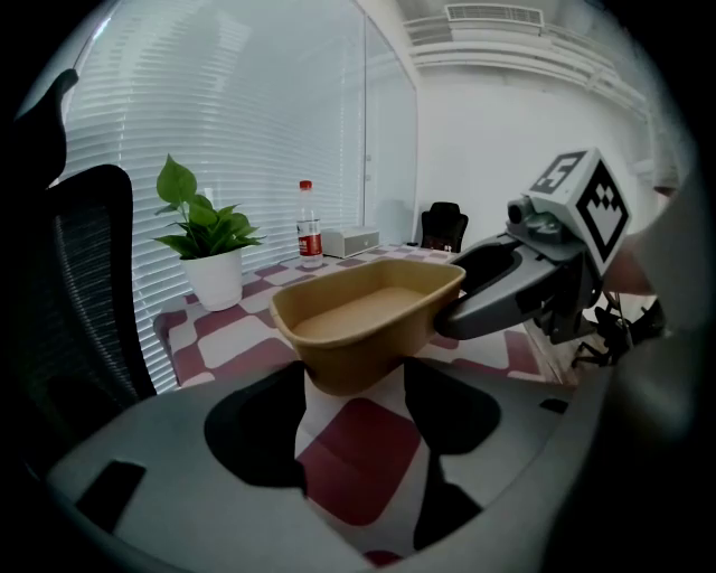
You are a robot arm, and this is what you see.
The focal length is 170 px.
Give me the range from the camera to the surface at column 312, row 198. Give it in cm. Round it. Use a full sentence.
From the viewpoint of this photo, the surface at column 312, row 198 is 40 centimeters away.
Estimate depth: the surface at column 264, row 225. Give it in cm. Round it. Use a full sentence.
The surface at column 264, row 225 lies at roughly 46 centimeters from the camera.
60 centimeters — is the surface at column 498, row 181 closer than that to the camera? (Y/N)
N
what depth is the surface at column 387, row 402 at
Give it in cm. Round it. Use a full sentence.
The range from the camera to the surface at column 387, row 402 is 12 centimeters.
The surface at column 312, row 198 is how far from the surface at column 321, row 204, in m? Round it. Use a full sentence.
The straight-line distance between the surface at column 321, row 204 and the surface at column 312, row 198 is 0.25 meters.
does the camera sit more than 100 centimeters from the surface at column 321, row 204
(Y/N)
N
